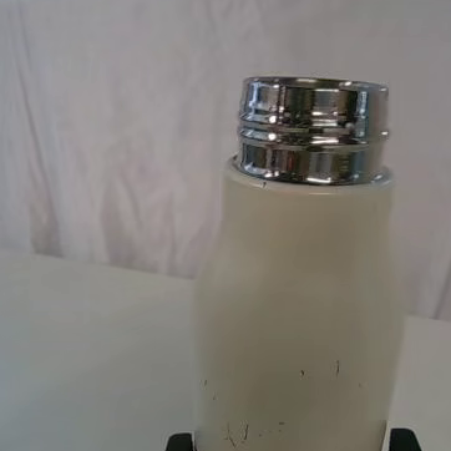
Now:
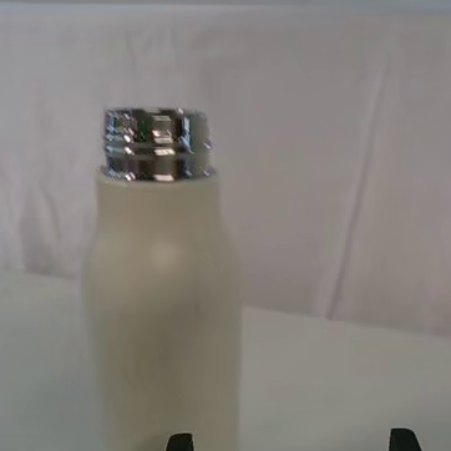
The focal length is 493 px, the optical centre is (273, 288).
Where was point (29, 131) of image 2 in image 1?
[106, 115]
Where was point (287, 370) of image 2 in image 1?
[394, 389]
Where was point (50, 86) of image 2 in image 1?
[126, 65]
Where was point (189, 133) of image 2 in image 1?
moved
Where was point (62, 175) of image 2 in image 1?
[141, 160]
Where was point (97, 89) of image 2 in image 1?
[175, 64]
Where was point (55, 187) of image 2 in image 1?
[134, 174]
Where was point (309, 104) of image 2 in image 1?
[419, 65]
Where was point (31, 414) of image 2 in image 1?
[109, 437]
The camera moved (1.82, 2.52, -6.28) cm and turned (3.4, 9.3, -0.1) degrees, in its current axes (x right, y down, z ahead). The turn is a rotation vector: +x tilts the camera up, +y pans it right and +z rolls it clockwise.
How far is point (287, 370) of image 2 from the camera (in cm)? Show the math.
In image 1: (394, 389)
Lens distortion: small
With the camera's turn undone = (394, 389) rotated by (-3.4, -9.3, 0.1) degrees = (313, 417)
Parallax in y = 417 − 370 = 47 px
Pixels from centre = 417 − 288 = 129 px
Depth = (focal length × move down − pixels from centre × move ahead) / parallax = (493 × 2.52 − 129 × (-6.28)) / 47 = (1242.36 − (-810.12)) / 47 = 2052.48 / 47 = 43.7 cm
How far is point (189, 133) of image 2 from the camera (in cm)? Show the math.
In image 1: it moved, so can't triangulate
Estimated depth ≈ 17.2 cm
